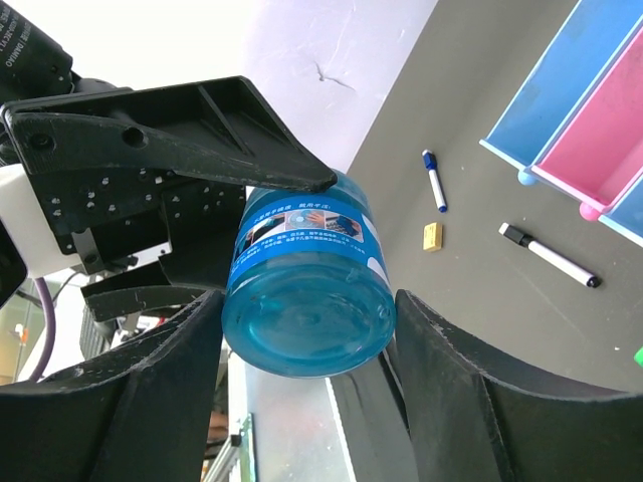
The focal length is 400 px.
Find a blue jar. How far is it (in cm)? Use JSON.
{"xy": [308, 310], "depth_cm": 13.6}
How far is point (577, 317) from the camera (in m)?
0.322
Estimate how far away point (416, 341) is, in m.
0.113
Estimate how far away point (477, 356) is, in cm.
8.5
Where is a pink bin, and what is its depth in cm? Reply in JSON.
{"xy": [593, 163], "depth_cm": 31.8}
